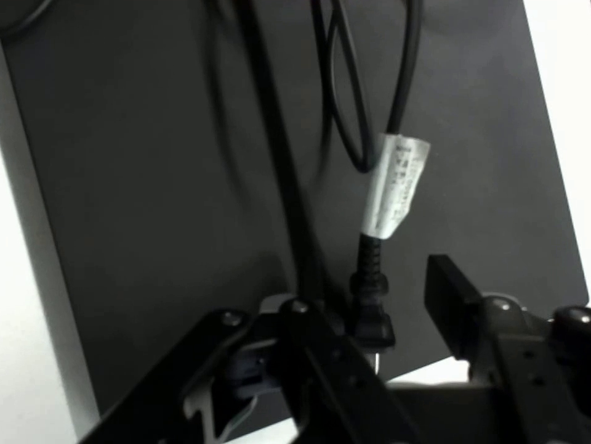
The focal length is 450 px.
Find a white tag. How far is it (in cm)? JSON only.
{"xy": [404, 150], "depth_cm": 14.6}
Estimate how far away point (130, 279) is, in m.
0.165
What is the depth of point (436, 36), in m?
0.206
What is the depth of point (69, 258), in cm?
16.0
